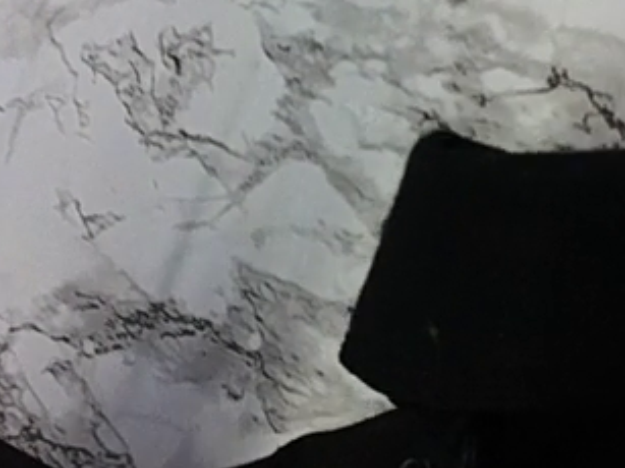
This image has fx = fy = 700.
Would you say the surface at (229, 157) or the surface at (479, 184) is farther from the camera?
The surface at (229, 157)

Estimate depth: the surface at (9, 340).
24.3cm

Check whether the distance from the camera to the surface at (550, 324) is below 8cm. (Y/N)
N

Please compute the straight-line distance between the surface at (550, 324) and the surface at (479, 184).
3.7cm

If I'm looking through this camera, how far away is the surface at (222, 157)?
20.4cm

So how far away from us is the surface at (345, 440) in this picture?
16.7cm

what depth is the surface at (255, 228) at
19.3cm

